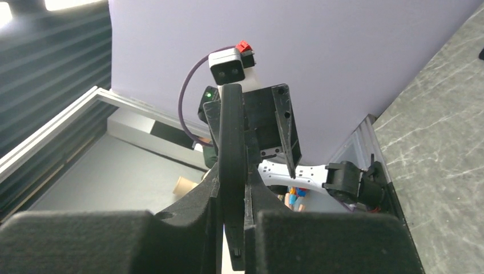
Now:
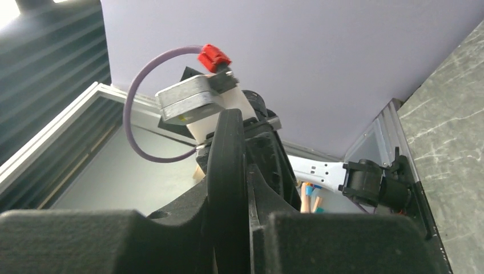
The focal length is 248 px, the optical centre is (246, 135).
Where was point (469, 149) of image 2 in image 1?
[429, 152]
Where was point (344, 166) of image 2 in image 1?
[326, 167]
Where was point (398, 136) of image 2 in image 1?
[373, 145]
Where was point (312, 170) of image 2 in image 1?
[300, 173]
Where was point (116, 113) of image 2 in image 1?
[97, 124]
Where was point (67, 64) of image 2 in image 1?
[52, 71]
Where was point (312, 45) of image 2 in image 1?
[301, 64]
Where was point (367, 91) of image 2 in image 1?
[347, 106]
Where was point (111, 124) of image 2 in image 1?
[91, 134]
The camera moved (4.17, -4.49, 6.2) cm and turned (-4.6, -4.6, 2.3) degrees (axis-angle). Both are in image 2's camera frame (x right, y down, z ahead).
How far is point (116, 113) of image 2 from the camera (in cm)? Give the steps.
Match in image 1: (97, 124)
Lens distortion: small
Without the rotation = (97, 124) rotated by (4.6, 4.6, -2.3) degrees = (121, 110)
Parallax in x = 121 - 116 = 5 px, too small to triangulate
Depth by eye ≈ 342.5 cm
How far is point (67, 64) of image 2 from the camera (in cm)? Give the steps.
Match in image 1: (52, 71)
Lens distortion: small
Without the rotation = (52, 71) rotated by (4.6, 4.6, -2.3) degrees = (76, 61)
Parallax in x = 76 - 67 = 9 px, too small to triangulate
Depth by eye ≈ 231.1 cm
